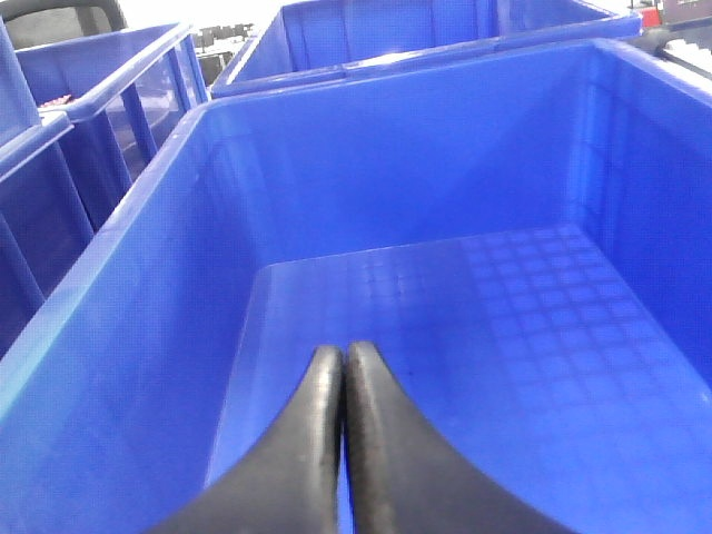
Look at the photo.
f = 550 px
Q: distance camera the surface at (373, 388)
In millimeters, please. No need to be exact. Answer in a sentence.
A: The surface at (373, 388) is at a depth of 97 mm.
Q: Camera distance of the surface at (436, 424), in millimeters? No need to be exact. Answer in a sentence.
A: The surface at (436, 424) is at a depth of 342 mm.
Q: Estimate the true distance between the surface at (274, 255) and the surface at (408, 126). In millimeters, please. No need to be exact. Answer in a sentence.
A: The vector from the surface at (274, 255) to the surface at (408, 126) has a length of 174 mm.
Q: What is the depth value of the surface at (668, 425), in millimeters? No need to be exact. Answer in a sentence.
A: In this image, the depth of the surface at (668, 425) is roughly 314 mm.
Q: Need depth of the surface at (408, 126) from the camera. In millimeters, please. No need to be exact. Answer in a sentence.
A: The surface at (408, 126) appears at a camera distance of 454 mm.
Q: Measure how far the surface at (436, 424) and the surface at (373, 388) are from each other. In millimeters, please. No need to be exact. Answer in a sentence.
A: Between the surface at (436, 424) and the surface at (373, 388), the distance is 266 mm.
